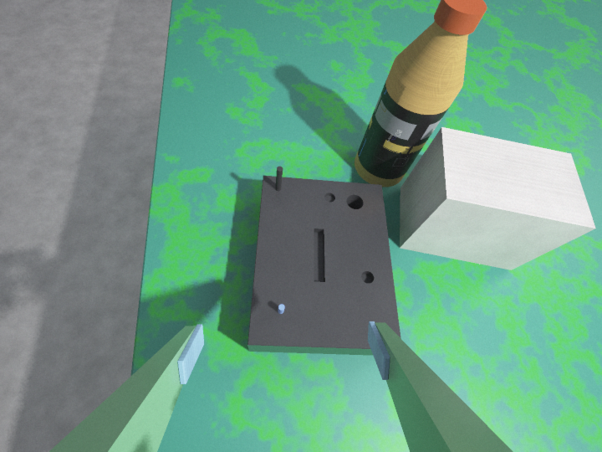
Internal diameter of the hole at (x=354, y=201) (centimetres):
1.6
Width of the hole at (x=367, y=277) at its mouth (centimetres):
1.0
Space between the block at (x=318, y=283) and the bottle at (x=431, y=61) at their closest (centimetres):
2.9
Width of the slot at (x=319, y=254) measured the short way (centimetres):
0.9
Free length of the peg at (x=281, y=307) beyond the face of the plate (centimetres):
1.2
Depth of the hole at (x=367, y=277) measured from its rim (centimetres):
0.7
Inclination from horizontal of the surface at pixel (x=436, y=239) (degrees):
90
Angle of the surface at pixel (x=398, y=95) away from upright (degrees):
0
